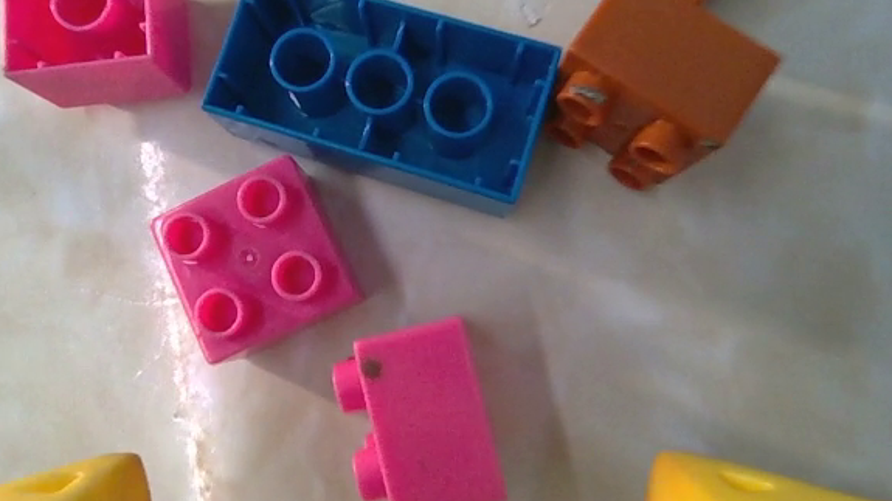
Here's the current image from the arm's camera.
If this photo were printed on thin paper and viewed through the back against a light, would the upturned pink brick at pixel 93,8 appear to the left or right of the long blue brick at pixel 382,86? Right.
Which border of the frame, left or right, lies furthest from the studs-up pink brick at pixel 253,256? Right.
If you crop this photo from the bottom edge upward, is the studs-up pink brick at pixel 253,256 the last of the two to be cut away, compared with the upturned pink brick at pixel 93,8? No.
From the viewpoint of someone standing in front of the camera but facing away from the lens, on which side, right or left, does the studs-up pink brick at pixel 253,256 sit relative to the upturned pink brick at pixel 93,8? Right.
